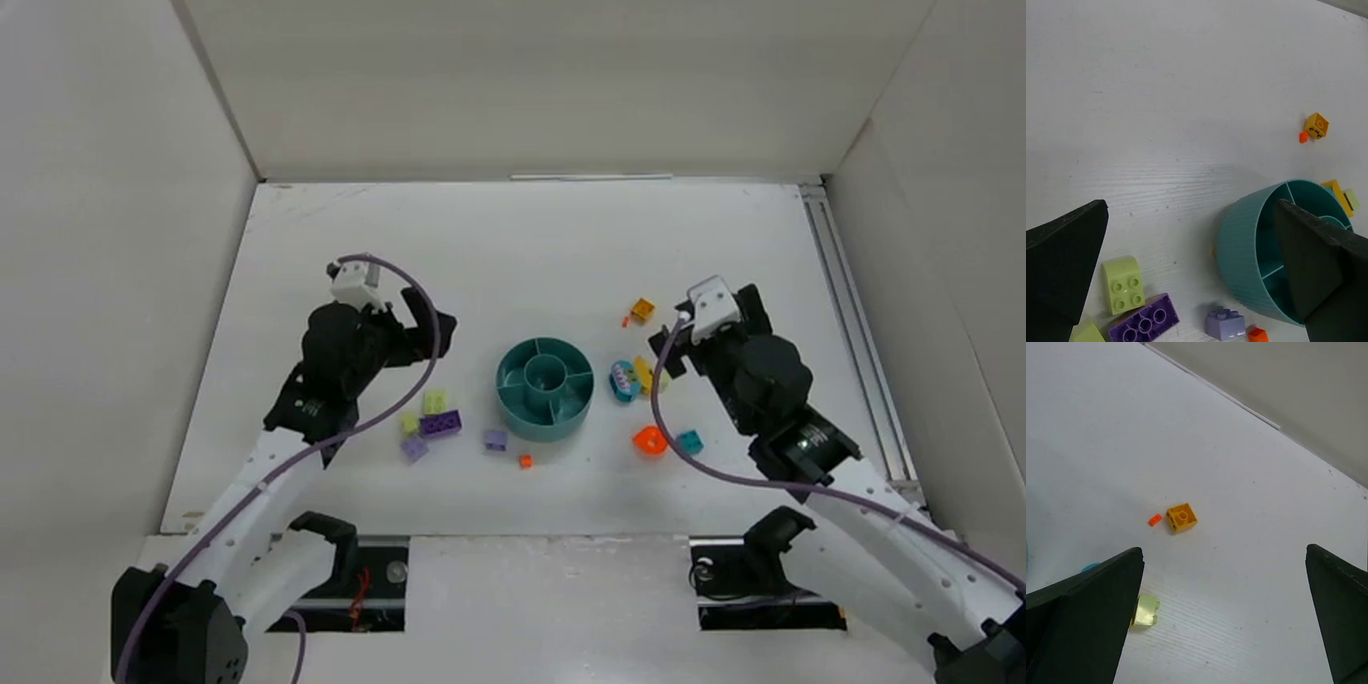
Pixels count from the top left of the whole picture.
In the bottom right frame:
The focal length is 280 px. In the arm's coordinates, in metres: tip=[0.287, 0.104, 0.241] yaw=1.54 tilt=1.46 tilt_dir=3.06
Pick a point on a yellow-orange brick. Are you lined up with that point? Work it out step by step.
Yellow-orange brick: at (1181, 517)
Going straight down, the gripper lands at: (1154, 625)
Error right in the picture ≈ 0.018 m
Error up in the picture ≈ 0.145 m
Picture right, in the arm's axes = (cos(yaw), sin(yaw)) = (cos(1.54), sin(1.54)) = (0.031, 1.000)
Picture up, in the arm's axes = (-sin(yaw), cos(yaw)) = (-1.000, 0.031)
Move = error right * picture right + error up * picture up = 0.018 * (0.031, 1.000) + 0.145 * (-1.000, 0.031) = (-0.144, 0.022) m
Goal = tip + move = (0.287, 0.104) + (-0.144, 0.022) = (0.143, 0.126) m
Distance to move = sqrt((-0.144)^2 + 0.022^2) = 0.146 m
Lined up (within 0.02 m)? 0.146 >= 0.02, so no
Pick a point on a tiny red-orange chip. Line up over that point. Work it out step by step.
Tiny red-orange chip: at (1154, 520)
Going straight down, the gripper lands at: (1154, 625)
Error right in the picture ≈ -0.017 m
Error up in the picture ≈ 0.134 m
Picture right, in the arm's axes = (cos(yaw), sin(yaw)) = (cos(1.54), sin(1.54)) = (0.031, 1.000)
Picture up, in the arm's axes = (-sin(yaw), cos(yaw)) = (-1.000, 0.031)
Move = error right * picture right + error up * picture up = -0.017 * (0.031, 1.000) + 0.134 * (-1.000, 0.031) = (-0.135, -0.013) m
Goal = tip + move = (0.287, 0.104) + (-0.135, -0.013) = (0.152, 0.091) m
Distance to move = sqrt((-0.135)^2 + (-0.013)^2) = 0.136 m
Lined up already (within 0.02 m)? 0.136 >= 0.02, so no
